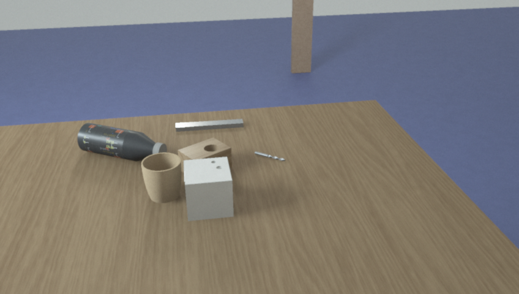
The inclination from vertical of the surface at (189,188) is 0 degrees.
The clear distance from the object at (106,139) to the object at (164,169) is 2.6 inches.
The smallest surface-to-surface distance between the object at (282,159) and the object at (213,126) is 5.0 inches.
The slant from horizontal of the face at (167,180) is 87 degrees.
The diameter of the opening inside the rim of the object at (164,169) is 2.4 inches.
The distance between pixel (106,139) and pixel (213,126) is 9.5 inches.
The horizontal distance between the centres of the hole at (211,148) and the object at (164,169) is 4.7 inches.
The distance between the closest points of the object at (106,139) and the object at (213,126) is 4.3 inches.
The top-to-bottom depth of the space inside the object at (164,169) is 2.5 inches.
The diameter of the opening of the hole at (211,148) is 1.1 inches.
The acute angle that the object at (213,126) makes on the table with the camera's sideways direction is 8 degrees.
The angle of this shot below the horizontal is 27 degrees.
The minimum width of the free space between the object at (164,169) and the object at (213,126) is 8.8 inches.
